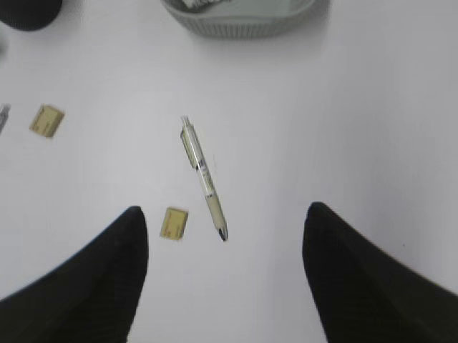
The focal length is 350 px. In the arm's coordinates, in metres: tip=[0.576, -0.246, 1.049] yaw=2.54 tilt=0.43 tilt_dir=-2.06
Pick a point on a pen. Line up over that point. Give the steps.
Pen: at (189, 139)
Where the gripper would land: (234, 181)
Gap right in the image ~ -0.048 m
Gap up in the image ~ 0.046 m
Image right, in the arm's axes = (cos(yaw), sin(yaw)) = (cos(2.54), sin(2.54)) = (-0.824, 0.566)
Image up, in the arm's axes = (-sin(yaw), cos(yaw)) = (-0.566, -0.824)
Move = gap right * image right + gap up * image up = -0.048 * (-0.824, 0.566) + 0.046 * (-0.566, -0.824) = (0.014, -0.065) m
New position = tip + move = (0.576, -0.246) + (0.014, -0.065) = (0.590, -0.311) m
Length of the move = sqrt(0.014**2 + (-0.065)**2) = 0.066 m
Lined up before moving (within 0.02 m)? 0.066 >= 0.02, so no
